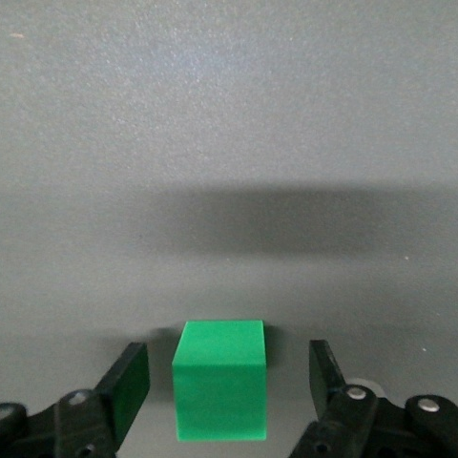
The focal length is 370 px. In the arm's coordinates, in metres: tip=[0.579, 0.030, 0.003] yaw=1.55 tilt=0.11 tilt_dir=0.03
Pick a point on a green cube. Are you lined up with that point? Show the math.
Green cube: pixel (220, 380)
Spot straight below the gripper: (229, 372)
Gap right in the picture ≈ -0.001 m
Gap up in the picture ≈ 0.014 m (as if seen from straight overhead; perspective puts the point's pixel below the landing spot)
Picture right, in the arm's axes = (cos(yaw), sin(yaw)) = (cos(1.55), sin(1.55)) = (0.021, 1.000)
Picture up, in the arm's axes = (-sin(yaw), cos(yaw)) = (-1.000, 0.021)
Move = gap right × picture right + gap up × picture up = -0.001 × (0.021, 1.000) + 0.014 × (-1.000, 0.021) = (-0.014, -0.001) m
Goal = tip + move = (0.579, 0.030) + (-0.014, -0.001) = (0.565, 0.029) m
Length of the move = √((-0.014)² + (-0.001)²) = 0.014 m
Lined up (within 0.02 m)? 0.014 < 0.02, so yes
